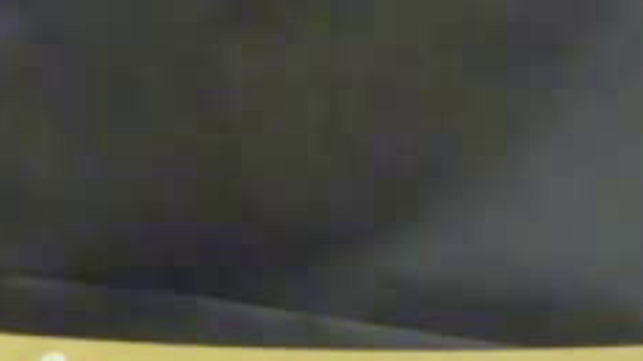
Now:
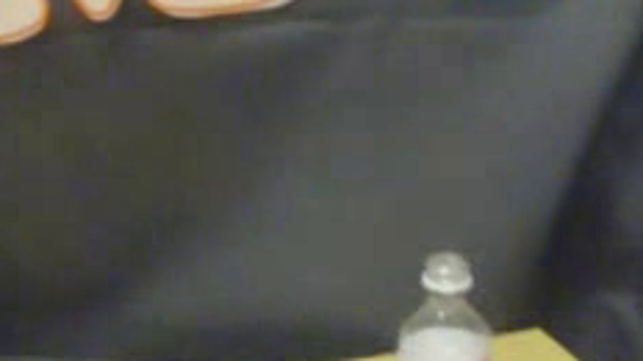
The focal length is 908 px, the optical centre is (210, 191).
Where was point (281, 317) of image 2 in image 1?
[542, 292]
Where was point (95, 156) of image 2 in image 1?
[358, 87]
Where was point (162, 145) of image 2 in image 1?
[433, 81]
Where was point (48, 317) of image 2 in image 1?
[284, 264]
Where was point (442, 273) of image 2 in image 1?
out of view
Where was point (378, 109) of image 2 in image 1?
out of view
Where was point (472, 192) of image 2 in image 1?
out of view
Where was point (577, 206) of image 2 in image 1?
out of view
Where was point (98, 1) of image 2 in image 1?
out of view
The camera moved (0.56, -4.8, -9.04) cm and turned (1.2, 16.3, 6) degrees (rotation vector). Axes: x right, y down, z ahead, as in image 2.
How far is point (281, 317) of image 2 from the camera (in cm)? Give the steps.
Match in image 1: (542, 292)
Lens distortion: too large to triangulate
Depth ≈ 87.8 cm
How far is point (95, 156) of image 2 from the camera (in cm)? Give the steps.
Match in image 1: (358, 87)
Lens distortion: too large to triangulate
Depth ≈ 84.2 cm
